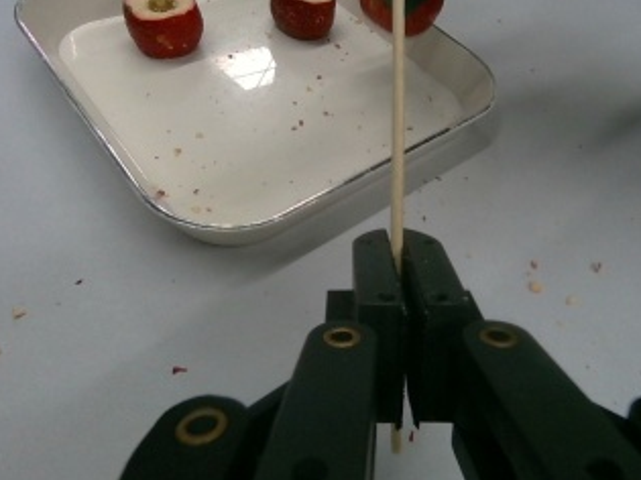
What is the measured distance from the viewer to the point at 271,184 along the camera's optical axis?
0.156m

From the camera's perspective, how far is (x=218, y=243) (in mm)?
135

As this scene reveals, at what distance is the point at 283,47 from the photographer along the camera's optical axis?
0.202 meters

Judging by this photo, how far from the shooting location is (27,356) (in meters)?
0.117

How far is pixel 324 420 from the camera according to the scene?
0.175 ft

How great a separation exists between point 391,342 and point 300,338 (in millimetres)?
56

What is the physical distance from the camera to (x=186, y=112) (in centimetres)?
17.0

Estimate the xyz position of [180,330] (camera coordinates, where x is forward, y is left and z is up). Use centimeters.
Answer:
(12.5, 3.9, -2.5)

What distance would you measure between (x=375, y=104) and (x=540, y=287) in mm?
99

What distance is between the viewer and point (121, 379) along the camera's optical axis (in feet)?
0.381

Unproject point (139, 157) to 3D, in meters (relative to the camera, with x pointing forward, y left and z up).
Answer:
(0.156, 0.062, 0.028)

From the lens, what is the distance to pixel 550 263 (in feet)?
0.501

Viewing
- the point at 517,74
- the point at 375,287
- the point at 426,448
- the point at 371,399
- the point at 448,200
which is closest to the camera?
the point at 371,399

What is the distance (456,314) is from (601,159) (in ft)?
0.534

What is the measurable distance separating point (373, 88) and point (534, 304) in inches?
4.41

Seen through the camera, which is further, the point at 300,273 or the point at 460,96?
the point at 460,96

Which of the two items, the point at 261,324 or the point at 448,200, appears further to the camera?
the point at 448,200
